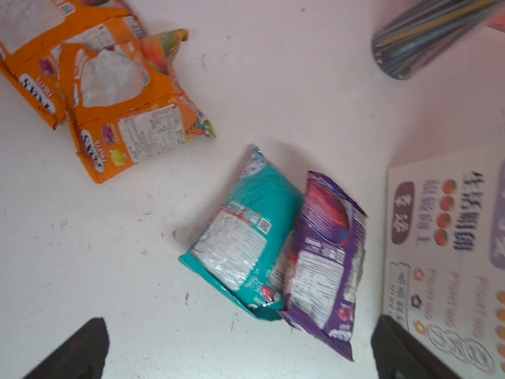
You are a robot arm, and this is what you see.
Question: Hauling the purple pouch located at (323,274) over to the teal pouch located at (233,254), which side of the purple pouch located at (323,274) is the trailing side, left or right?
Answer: right

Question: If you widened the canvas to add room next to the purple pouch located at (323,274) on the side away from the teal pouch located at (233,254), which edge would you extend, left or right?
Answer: right

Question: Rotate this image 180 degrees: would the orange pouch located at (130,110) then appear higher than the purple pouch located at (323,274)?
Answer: no

